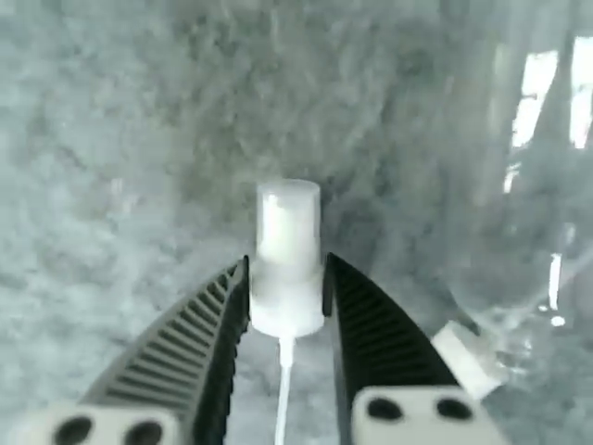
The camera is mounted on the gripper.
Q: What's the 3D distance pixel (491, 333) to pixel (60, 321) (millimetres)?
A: I'd say 148 millimetres.
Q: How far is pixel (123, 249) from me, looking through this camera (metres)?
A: It's roughly 0.14 metres from the lens.
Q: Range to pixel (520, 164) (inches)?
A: Around 5 inches.
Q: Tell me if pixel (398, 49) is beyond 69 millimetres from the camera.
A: Yes.
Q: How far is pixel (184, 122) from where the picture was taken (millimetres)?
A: I'd say 120 millimetres.
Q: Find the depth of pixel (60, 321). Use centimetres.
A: Around 15 centimetres.
